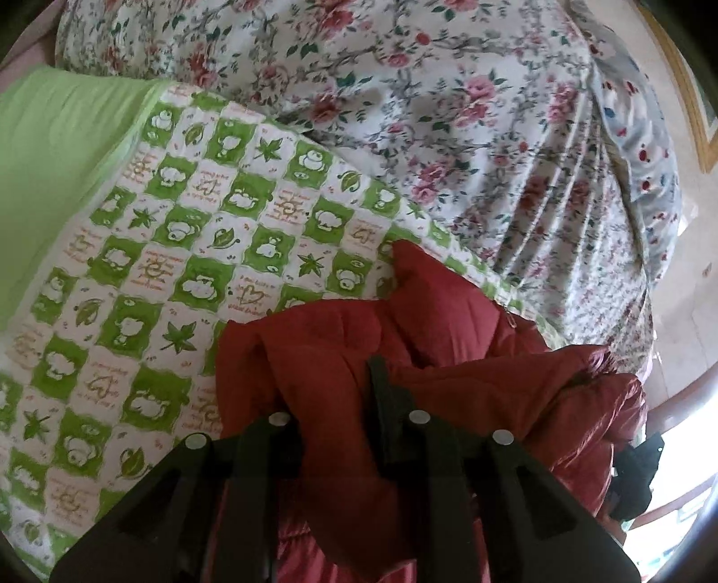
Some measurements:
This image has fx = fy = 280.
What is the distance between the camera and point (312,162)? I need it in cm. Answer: roughly 24.1 cm
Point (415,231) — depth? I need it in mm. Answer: roughly 289 mm
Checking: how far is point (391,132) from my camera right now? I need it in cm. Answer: roughly 23.4 cm
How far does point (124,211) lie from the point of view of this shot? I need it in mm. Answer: roughly 180 mm
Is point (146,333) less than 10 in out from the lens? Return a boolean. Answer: true
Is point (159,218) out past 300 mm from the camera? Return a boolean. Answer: false
